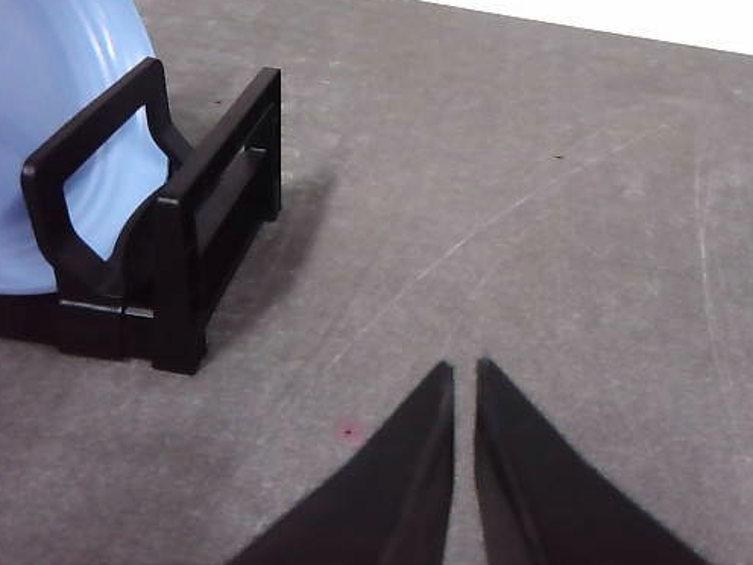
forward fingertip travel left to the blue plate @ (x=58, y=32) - 9.0 inches.
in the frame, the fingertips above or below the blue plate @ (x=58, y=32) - Below.
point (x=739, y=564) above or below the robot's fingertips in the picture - Below.
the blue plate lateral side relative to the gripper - Left.
